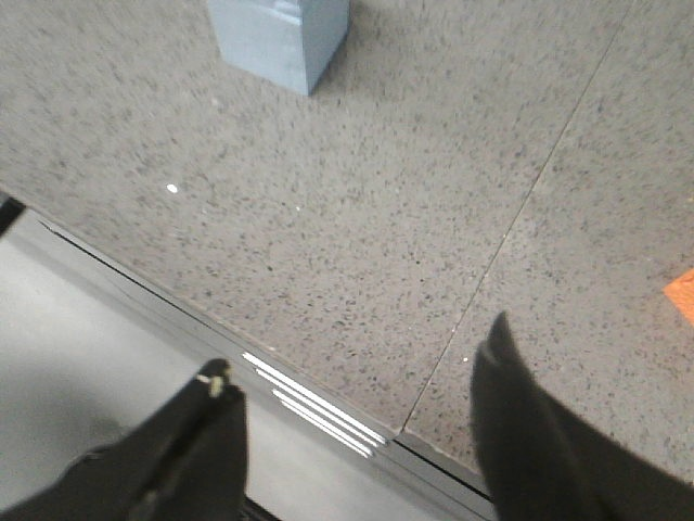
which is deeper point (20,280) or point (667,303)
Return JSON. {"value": "point (20,280)"}
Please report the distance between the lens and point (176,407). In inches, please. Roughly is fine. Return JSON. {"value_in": 4}
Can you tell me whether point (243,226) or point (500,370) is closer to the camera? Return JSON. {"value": "point (500,370)"}
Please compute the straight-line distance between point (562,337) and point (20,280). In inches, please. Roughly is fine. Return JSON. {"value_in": 50}
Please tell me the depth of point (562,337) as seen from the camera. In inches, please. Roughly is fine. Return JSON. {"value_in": 11}
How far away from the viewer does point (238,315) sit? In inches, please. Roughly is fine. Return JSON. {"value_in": 11}
